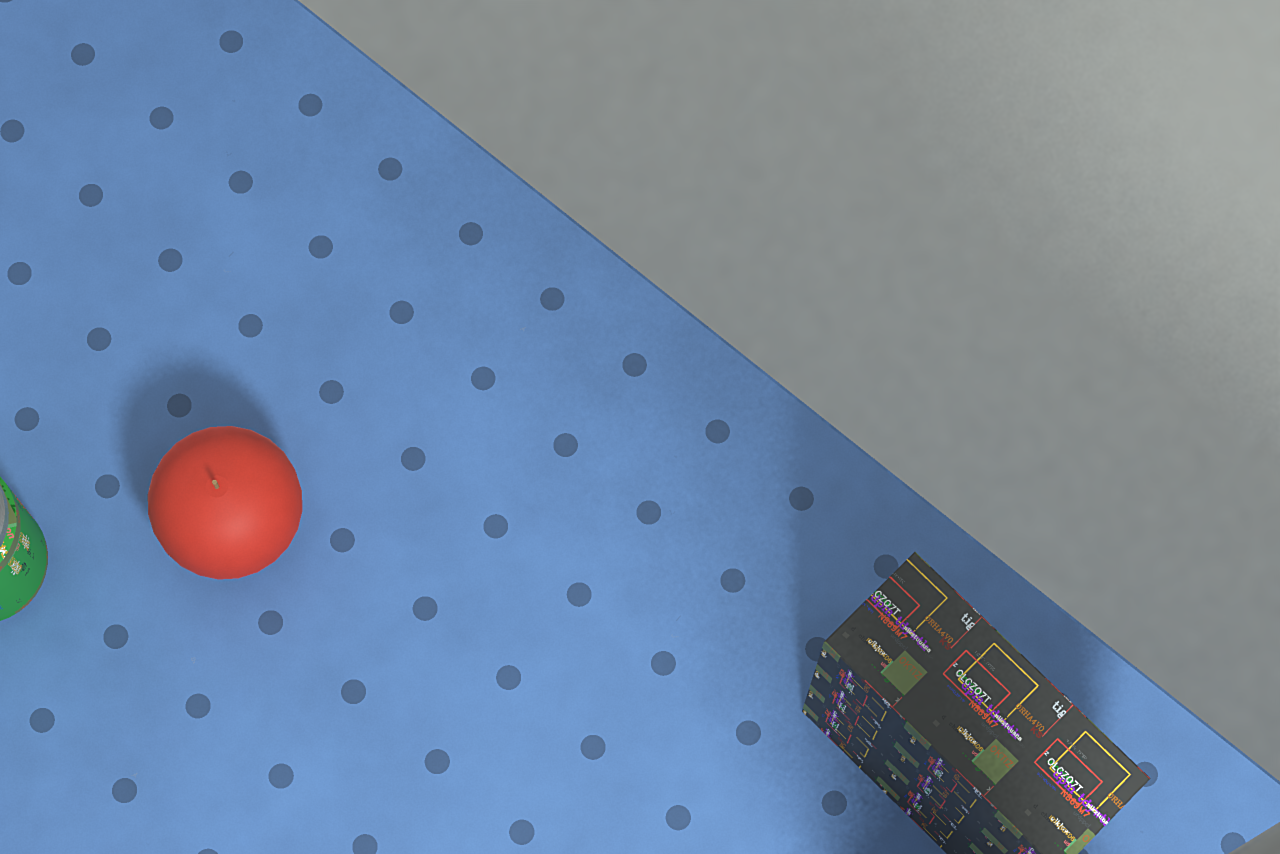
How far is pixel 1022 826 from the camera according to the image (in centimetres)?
157.6

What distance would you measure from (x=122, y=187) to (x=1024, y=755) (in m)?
0.621

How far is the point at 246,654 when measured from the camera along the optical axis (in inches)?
71.05

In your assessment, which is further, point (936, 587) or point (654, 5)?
point (654, 5)

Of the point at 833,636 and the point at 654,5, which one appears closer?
the point at 833,636

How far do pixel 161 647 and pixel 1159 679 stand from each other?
0.965m

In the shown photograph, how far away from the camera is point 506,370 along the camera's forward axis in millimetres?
1844

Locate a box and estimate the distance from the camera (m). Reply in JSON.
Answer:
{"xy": [964, 725], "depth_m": 1.588}

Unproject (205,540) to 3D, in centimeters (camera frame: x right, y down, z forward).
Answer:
(-22.7, 5.9, 175.2)

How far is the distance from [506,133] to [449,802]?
93.8cm

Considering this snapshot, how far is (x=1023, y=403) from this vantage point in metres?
2.569

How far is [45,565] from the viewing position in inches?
71.03

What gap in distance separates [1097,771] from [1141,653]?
95.3 cm

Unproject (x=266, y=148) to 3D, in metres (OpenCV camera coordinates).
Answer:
(-0.209, -0.156, 1.875)

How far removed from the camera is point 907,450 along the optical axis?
8.396 ft

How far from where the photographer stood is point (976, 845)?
1.691 m

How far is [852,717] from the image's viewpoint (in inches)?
66.60

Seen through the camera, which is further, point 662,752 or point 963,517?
point 963,517
